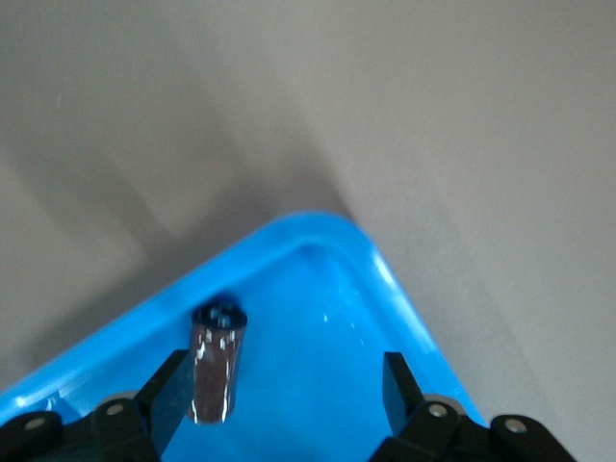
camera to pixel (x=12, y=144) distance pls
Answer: 18.4 cm
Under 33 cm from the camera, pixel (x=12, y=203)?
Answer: yes
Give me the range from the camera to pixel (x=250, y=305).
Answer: 21.1 cm
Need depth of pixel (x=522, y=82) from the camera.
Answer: 18.3 cm
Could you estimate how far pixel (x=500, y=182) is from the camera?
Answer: 19.8 cm
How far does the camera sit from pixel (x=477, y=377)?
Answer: 23.8 cm
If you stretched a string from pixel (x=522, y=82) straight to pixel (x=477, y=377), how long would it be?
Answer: 17.6 cm
